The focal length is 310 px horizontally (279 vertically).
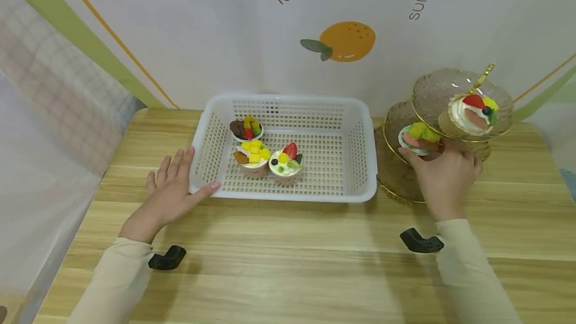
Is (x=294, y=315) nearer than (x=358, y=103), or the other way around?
(x=294, y=315)

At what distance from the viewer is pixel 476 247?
44.0 centimetres

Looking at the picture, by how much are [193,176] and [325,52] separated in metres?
0.35

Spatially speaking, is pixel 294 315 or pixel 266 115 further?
pixel 266 115

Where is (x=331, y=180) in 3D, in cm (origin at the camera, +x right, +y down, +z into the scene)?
(9.5, 4.3, 67.4)

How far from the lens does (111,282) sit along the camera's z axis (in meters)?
0.42

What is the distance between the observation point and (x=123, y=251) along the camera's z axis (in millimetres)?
442

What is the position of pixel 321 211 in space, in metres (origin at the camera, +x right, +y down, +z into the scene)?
(0.071, 0.114, 0.657)

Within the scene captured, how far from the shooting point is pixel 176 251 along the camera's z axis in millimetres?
502

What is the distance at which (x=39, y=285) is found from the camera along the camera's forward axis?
0.56 metres

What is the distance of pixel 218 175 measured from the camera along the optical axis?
26.35 inches

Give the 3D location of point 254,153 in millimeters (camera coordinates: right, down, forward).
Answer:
(-65, -19, 623)

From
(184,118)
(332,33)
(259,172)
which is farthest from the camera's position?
(184,118)

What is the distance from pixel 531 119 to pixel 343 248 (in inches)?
22.27

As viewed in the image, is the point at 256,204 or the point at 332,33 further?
the point at 256,204

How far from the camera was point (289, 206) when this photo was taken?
2.167 ft

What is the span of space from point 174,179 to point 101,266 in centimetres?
17.3

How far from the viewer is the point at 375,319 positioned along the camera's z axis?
0.54 m

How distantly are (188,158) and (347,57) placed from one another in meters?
0.36

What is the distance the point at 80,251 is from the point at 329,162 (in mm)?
518

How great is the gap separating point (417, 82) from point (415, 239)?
28.3cm

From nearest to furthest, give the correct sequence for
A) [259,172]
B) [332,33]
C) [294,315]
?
[332,33] → [294,315] → [259,172]

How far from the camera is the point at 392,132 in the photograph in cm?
59.7
